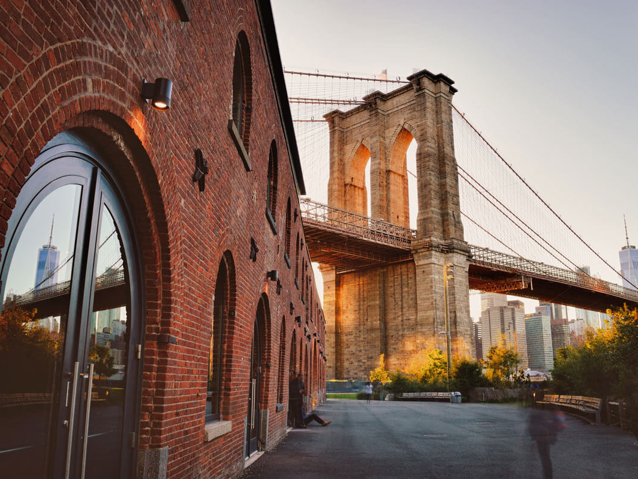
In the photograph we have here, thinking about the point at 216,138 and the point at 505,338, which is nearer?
the point at 216,138

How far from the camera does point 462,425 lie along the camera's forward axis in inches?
539

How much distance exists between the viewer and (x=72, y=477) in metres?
3.07

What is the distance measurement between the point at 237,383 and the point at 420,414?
13234mm

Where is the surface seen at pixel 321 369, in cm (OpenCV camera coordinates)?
(17, 797, 3222)

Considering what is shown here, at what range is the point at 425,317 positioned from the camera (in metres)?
38.6

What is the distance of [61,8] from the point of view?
2.52 metres

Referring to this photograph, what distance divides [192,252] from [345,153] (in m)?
47.5

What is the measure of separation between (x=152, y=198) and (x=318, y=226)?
102 feet

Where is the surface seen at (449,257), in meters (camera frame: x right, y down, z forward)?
(9.91, 1.34, 39.70)

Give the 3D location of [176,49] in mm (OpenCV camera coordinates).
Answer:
(-1135, -1514, 4209)

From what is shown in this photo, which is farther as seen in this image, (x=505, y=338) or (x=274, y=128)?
(x=505, y=338)

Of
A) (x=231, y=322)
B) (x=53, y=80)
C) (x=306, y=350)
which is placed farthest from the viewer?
(x=306, y=350)

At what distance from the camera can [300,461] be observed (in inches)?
308

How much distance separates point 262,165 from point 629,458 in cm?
719

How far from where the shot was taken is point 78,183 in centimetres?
318

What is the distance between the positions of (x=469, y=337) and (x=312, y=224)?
14512 mm

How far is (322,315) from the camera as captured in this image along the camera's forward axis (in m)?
32.3

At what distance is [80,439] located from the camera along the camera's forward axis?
10.4 ft

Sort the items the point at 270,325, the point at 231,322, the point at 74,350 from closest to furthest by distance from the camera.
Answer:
the point at 74,350 → the point at 231,322 → the point at 270,325

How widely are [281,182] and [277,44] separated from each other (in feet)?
9.37

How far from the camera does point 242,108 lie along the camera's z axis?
7.44m

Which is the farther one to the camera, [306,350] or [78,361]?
[306,350]
